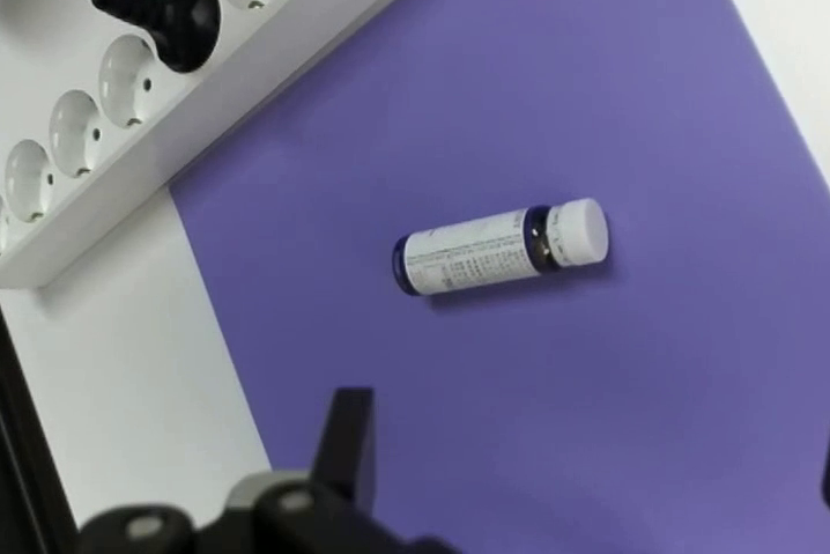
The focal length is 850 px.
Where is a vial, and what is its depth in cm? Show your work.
Position in the image: (539, 239)
Opposite edges: (393, 271), (606, 225)
Span in pixels = √((606 − 393)² + (271 − 225)²) = 218 px
Physical span ≈ 8.1 cm
Depth = focal length × physical span ÷ span in pixels = 850 × 8.1 ÷ 218 = 31.6 cm
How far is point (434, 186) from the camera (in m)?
0.336
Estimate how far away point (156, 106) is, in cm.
36.7
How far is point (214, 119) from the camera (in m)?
0.377
